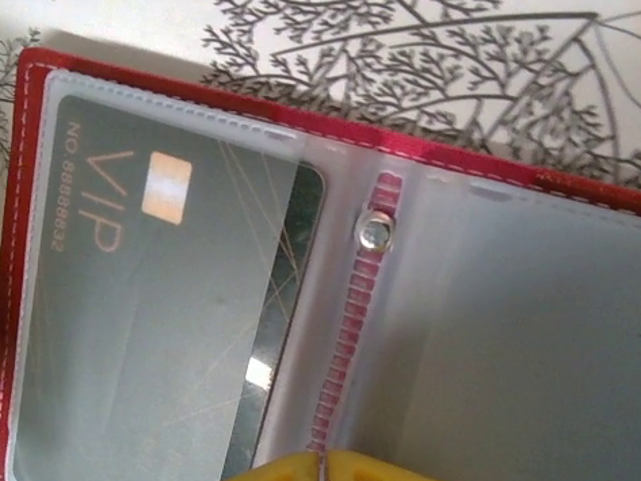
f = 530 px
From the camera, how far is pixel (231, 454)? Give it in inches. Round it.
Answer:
About 4 inches
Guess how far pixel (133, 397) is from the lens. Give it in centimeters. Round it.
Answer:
About 10 centimeters
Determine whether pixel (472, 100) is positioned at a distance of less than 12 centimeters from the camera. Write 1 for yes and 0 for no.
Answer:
1
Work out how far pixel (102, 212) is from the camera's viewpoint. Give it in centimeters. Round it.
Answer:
About 10 centimeters
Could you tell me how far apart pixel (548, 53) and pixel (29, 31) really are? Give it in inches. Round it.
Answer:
About 4 inches
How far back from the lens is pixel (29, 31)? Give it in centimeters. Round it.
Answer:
About 11 centimeters
